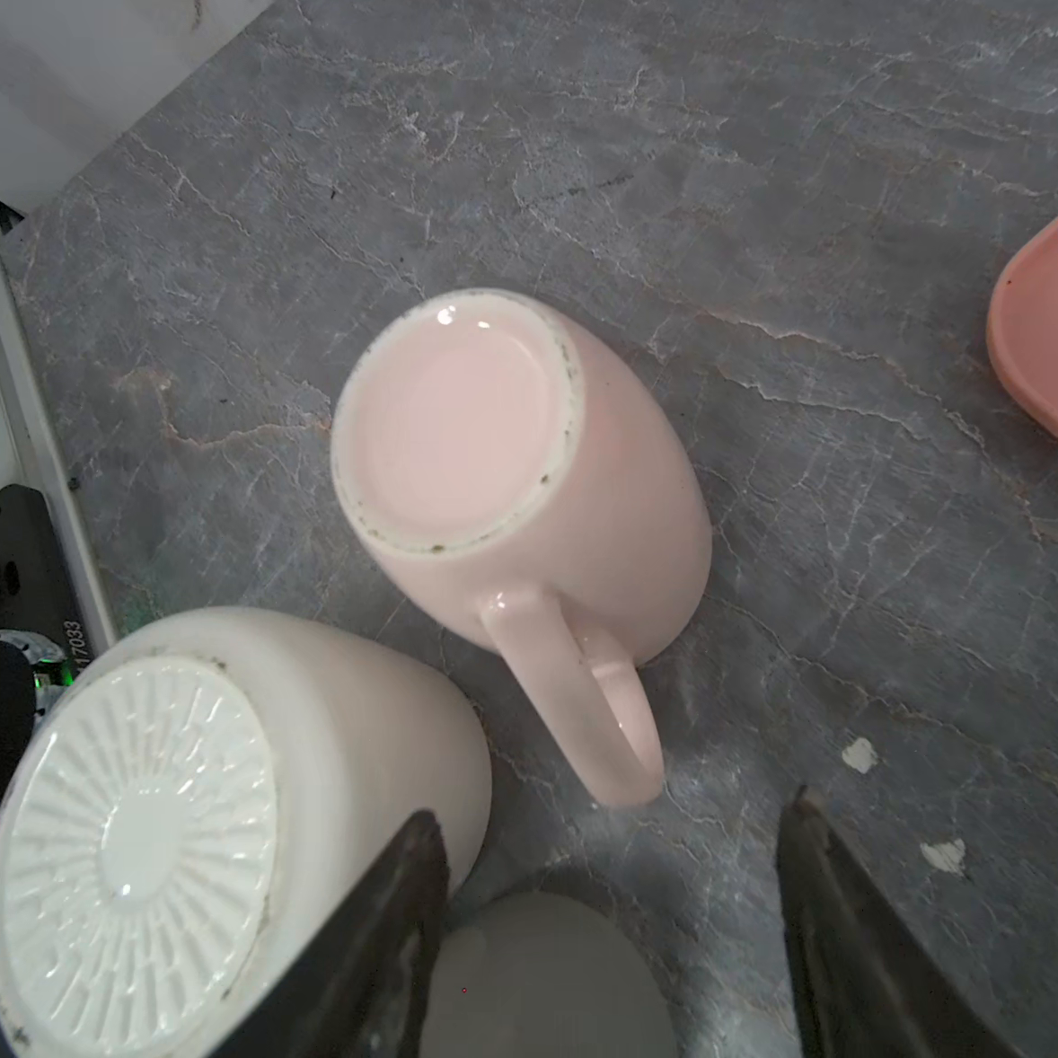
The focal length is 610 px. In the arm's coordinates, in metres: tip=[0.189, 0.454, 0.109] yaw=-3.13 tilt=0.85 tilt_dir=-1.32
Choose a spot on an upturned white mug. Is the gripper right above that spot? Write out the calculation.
Upturned white mug: at (141, 839)
Spot straight below the gripper: (685, 793)
Error right in the image ≈ -0.099 m
Error up in the image ≈ -0.003 m
Image right, in the arm's axes = (cos(yaw), sin(yaw)) = (cos(-3.13), sin(-3.13)) = (-1.000, -0.012)
Image up, in the arm's axes = (-sin(yaw), cos(yaw)) = (0.012, -1.000)
Move = error right × image right + error up × image up = -0.099 × (-1.000, -0.012) + (-0.003) × (0.012, -1.000) = (0.099, 0.004) m
Target = tip + move = (0.189, 0.454) + (0.099, 0.004) = (0.288, 0.458) m
Length of the move = √(0.099² + 0.004²) = 0.099 m
Lined up (within 0.02 m)? 0.099 ≥ 0.02, so no
